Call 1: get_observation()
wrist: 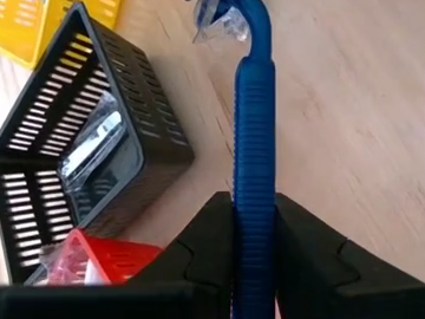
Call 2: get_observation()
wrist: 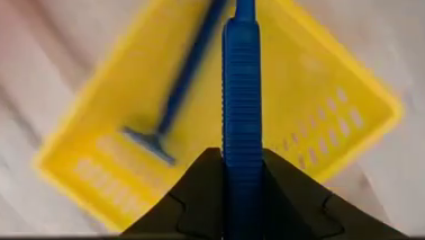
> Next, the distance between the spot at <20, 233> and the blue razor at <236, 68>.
27.3 cm
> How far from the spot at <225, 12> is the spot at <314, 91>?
6.6 cm
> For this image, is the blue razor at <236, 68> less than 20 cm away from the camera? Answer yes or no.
Yes
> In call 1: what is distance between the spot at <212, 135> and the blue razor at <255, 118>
11.4 cm
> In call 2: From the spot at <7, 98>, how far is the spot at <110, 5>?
10.2 cm
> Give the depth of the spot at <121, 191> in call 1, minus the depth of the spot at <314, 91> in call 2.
-2.7 cm
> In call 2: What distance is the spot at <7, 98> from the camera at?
24.3 cm
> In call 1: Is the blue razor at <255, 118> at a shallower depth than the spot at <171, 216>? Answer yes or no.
Yes
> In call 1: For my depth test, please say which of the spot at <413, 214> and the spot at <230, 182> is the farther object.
The spot at <230, 182>
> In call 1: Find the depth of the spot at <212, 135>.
20.8 cm
